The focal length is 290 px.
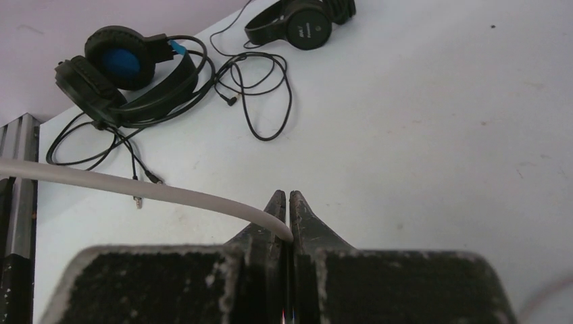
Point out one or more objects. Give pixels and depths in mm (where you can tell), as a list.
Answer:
- slim black headset (304, 23): 398 mm
- bulkier black headset (121, 71): 482 mm
- pale cable (134, 185)

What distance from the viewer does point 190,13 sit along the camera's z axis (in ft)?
2.054

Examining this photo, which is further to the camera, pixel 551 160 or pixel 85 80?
pixel 85 80

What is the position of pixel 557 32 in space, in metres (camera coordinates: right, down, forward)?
(0.297, -0.144, 0.318)

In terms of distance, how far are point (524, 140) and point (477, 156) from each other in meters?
0.042

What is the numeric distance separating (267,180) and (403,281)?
27.3cm

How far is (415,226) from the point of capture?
0.762 ft

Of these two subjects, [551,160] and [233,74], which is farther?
[233,74]

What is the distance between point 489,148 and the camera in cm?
25.6

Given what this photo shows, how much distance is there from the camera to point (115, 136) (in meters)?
0.425

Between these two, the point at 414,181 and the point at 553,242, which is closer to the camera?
the point at 553,242

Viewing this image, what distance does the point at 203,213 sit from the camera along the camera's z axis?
0.981 ft

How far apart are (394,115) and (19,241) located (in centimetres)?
47.2

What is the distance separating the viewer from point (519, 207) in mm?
219

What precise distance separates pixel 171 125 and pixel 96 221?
0.153 meters

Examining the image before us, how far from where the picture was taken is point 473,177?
9.60 inches

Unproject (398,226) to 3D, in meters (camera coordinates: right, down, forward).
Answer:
(0.089, 0.052, 0.236)

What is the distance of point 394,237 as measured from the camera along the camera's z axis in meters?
0.231
